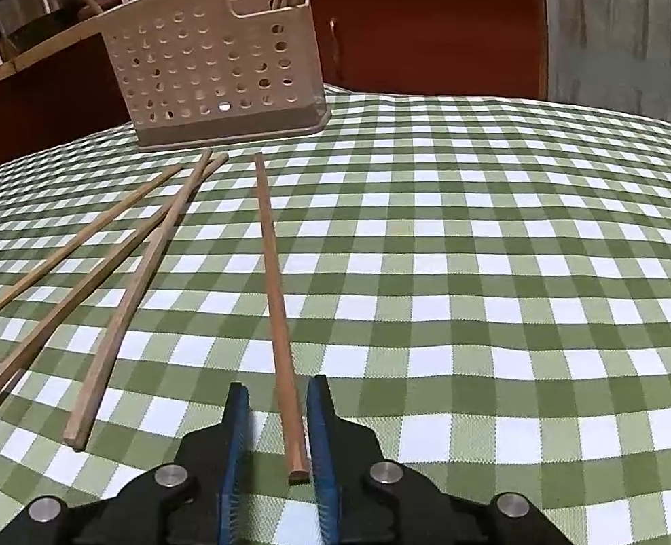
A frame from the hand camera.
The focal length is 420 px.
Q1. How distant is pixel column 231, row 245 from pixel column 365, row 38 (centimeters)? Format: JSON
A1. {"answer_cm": 53.6}

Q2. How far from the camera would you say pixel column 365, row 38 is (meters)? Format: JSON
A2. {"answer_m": 0.590}

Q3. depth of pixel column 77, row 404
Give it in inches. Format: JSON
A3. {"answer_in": 4.9}

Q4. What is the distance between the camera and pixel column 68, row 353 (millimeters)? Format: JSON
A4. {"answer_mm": 153}

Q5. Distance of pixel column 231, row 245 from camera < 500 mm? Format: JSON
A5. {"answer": true}

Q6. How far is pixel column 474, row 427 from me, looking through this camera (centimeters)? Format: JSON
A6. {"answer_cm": 11.3}

